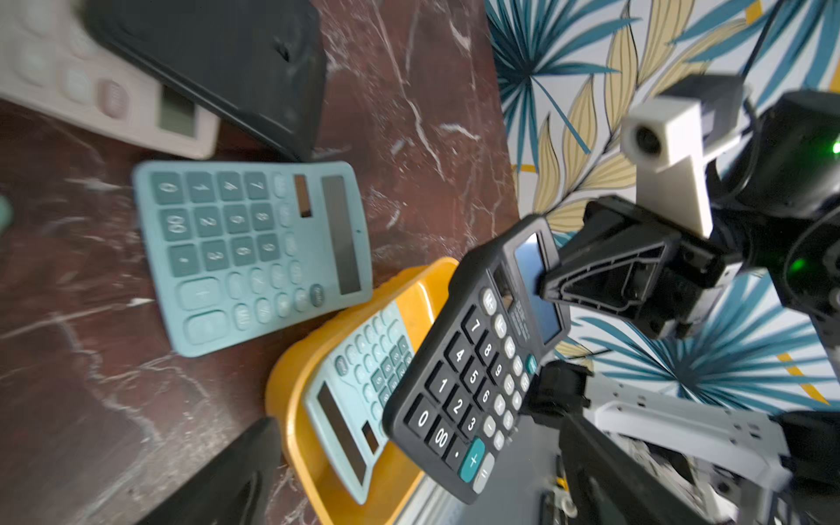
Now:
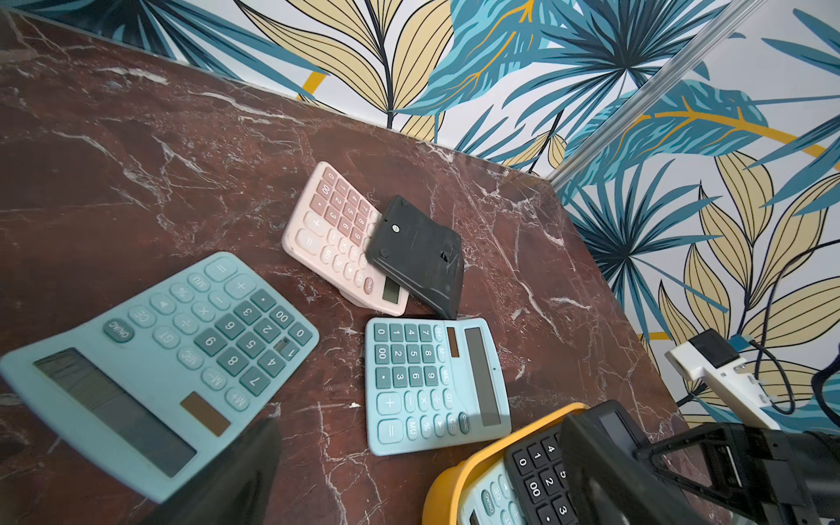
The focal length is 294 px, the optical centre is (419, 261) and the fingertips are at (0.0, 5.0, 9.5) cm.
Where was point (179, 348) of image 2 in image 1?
out of view
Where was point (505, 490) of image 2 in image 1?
[362, 347]
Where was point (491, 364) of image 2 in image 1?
[354, 225]
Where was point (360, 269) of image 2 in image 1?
[74, 59]
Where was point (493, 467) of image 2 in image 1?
[350, 333]
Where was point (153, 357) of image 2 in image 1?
out of view
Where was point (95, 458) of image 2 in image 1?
out of view
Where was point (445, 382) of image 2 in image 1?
[291, 252]
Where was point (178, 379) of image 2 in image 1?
out of view
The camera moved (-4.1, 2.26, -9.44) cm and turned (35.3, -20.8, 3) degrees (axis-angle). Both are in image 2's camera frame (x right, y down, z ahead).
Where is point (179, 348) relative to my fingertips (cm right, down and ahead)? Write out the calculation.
Same point in image 1: out of view, so can't triangulate
Depth ≈ 21.1 cm
Right of the camera ≈ -17.3 cm
Down from the camera ≈ 5.8 cm
From the fingertips = (right, down, depth) - fingertips = (-17.3, 5.8, 21.1) - (0.0, 5.0, 9.5) = (-17.3, 0.8, 11.6) cm
Between the fingers? no
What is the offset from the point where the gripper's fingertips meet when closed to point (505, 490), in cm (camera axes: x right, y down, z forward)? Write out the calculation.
Same point in image 1: (362, 347)
Lens distortion: small
Without the rotation = (362, 347) rotated by (-35.3, 20.8, -3) degrees = (487, 635)
Parallax in y = 635 - 490 = 145 px
Pixels from centre = 635 - 261 = 374 px
Depth = (focal length · move down - pixels from centre · move ahead) / parallax = (294 · 2.26 - 374 · (-9.44)) / 145 = (664.44 - (-3530.56)) / 145 = 4195 / 145 = 28.9 cm
Right of the camera ≈ 8.5 cm
Down from the camera ≈ 21.1 cm
From the fingertips = (right, down, depth) - fingertips = (8.5, 21.1, 28.9) - (0.0, 5.0, 9.5) = (8.5, 16.1, 19.4) cm
Between the fingers? no
